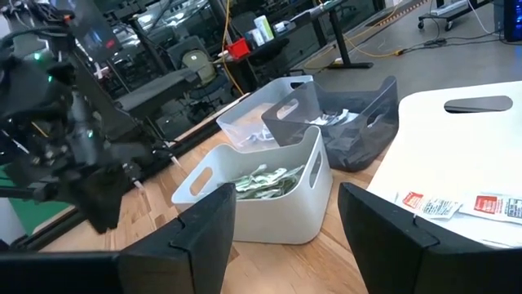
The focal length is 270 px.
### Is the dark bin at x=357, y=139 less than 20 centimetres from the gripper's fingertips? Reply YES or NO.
NO

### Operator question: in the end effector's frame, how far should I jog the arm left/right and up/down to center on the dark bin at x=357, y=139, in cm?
right 11.7 centimetres / down 6.3 centimetres

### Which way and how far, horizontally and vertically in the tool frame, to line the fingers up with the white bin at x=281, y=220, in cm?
right 0.7 centimetres / down 12.0 centimetres

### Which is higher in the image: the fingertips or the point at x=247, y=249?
the fingertips

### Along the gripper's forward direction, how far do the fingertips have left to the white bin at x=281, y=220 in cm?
14.7 centimetres

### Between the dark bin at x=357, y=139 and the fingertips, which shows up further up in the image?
the dark bin at x=357, y=139

